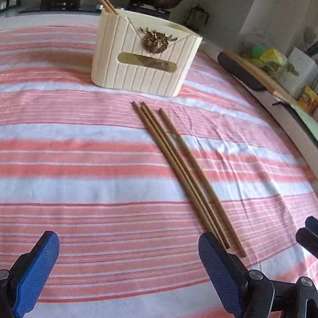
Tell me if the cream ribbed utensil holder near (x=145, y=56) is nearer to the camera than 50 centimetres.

yep

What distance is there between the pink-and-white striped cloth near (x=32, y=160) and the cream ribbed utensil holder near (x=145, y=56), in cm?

21.7

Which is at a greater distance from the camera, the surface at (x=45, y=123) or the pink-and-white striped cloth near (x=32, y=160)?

surface at (x=45, y=123)

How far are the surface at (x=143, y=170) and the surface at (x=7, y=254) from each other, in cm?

15.1

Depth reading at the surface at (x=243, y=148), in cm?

31.6

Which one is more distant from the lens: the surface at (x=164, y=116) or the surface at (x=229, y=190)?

surface at (x=164, y=116)

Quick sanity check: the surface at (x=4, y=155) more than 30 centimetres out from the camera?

nope

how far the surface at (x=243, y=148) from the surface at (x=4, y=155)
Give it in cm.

33.8

